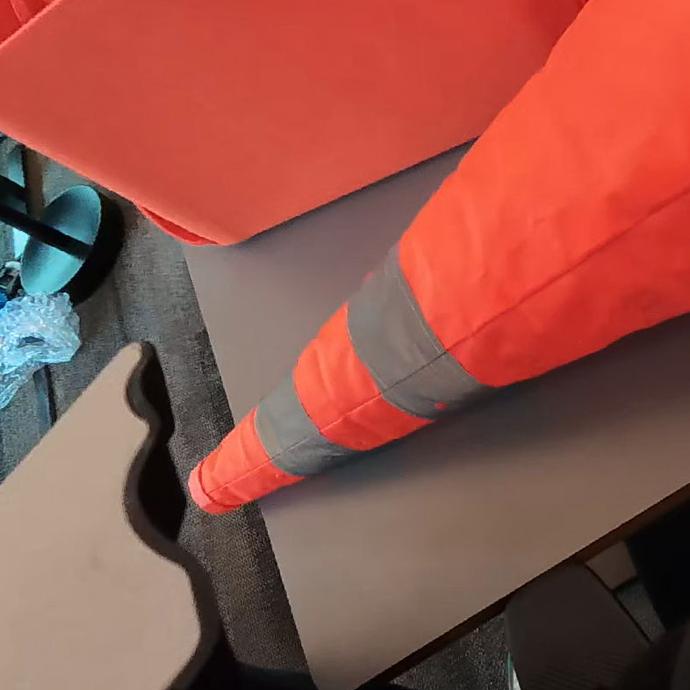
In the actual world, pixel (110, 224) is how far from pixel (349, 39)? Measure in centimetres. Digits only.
186.9
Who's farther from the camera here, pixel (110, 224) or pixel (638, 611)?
pixel (110, 224)
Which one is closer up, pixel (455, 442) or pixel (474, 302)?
pixel (474, 302)
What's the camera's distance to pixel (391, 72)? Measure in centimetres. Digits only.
52.3
